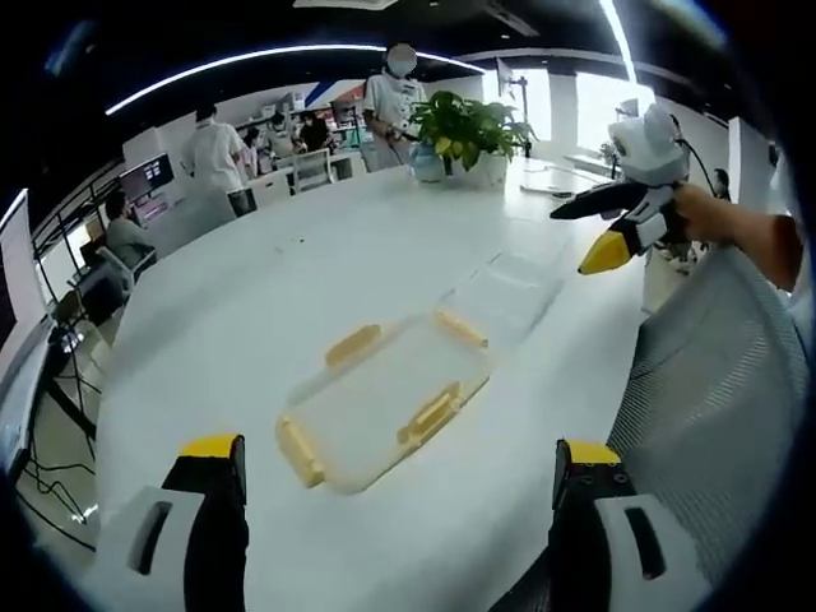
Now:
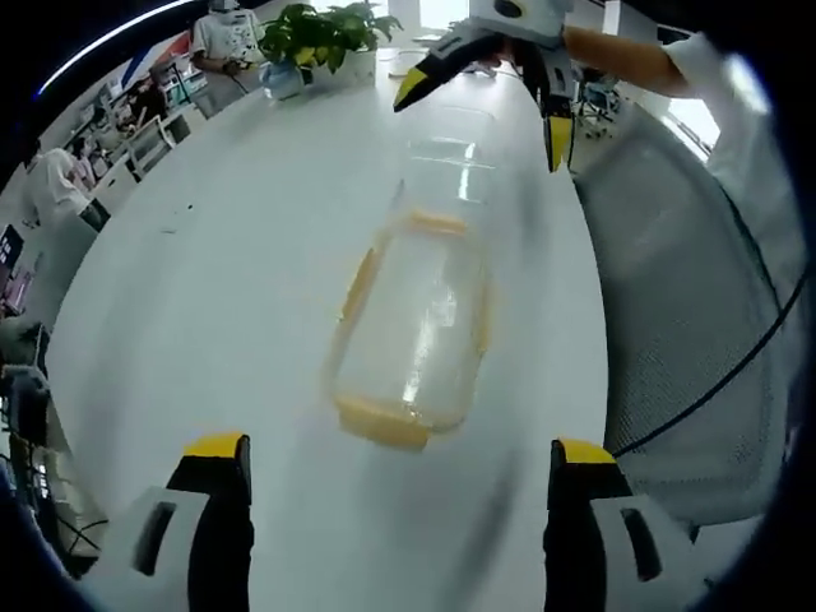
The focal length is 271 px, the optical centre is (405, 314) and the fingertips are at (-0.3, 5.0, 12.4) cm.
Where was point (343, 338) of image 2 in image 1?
[322, 383]
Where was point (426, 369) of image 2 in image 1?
[368, 432]
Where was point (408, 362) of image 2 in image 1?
[358, 423]
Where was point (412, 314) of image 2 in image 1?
[386, 389]
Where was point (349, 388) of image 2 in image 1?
[296, 418]
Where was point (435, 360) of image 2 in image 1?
[377, 431]
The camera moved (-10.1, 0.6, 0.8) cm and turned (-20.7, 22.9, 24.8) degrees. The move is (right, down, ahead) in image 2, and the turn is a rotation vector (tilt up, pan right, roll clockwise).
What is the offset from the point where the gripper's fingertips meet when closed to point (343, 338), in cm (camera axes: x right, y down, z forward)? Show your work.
Same point in image 1: (322, 383)
Lens distortion: small
With the camera's turn undone = (322, 383) rotated by (20.7, -22.9, -24.8) degrees = (215, 348)
Disparity in x = 215 - 343 = -128 px
Pixels from centre = 215 - 405 = -190 px
Depth = (focal length * move right - pixels from centre * move ahead) / disparity = (271 * (-10.1) - (-190) * 0.8) / (-128) = (-2737.1 - (-152)) / (-128) = -2585.1 / (-128) = 20.2 cm
Right of the camera = (x - centre x) * depth / focal length = (343 - 405) * 20.2 / 271 = -4.6 cm
Down from the camera = (y - centre y) * depth / focal length = (338 - 314) * 20.2 / 271 = 1.8 cm
Offset = (right, down, depth) - fingertips = (-4.6, 1.8, 20.2) - (-0.3, 5.0, 12.4) = (-4.3, -3.2, 7.8) cm
Would the fingertips close on that exact spot? no
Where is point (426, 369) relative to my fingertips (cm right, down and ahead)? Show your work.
Same point in image 1: (368, 432)
Lens distortion: small
With the camera's turn undone = (368, 432) rotated by (20.7, -22.9, -24.8) degrees = (293, 363)
Disparity in x = 293 - 426 = -133 px
Pixels from centre = 293 - 405 = -112 px
Depth = (focal length * move right - pixels from centre * move ahead) / disparity = (271 * (-10.1) - (-112) * 0.8) / (-133) = (-2737.1 - (-89.6)) / (-133) = -2647.5 / (-133) = 19.9 cm
Right of the camera = (x - centre x) * depth / focal length = (426 - 405) * 19.9 / 271 = 1.5 cm
Down from the camera = (y - centre y) * depth / focal length = (369 - 314) * 19.9 / 271 = 4.0 cm
Offset = (right, down, depth) - fingertips = (1.5, 4.0, 19.9) - (-0.3, 5.0, 12.4) = (1.8, -1.0, 7.5) cm
Would the fingertips close on that exact spot? no
